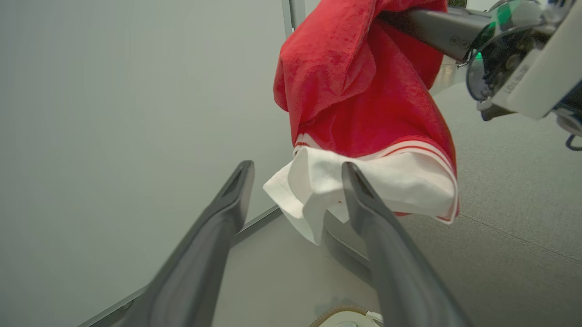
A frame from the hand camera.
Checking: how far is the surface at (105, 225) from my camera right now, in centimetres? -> 51.5
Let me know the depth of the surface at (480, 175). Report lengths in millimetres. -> 408
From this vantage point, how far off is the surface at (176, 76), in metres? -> 0.509
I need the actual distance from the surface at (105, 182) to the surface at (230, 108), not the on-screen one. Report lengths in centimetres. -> 34.7
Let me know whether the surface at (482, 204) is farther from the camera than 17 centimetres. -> Yes
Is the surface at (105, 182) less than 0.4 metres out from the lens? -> No
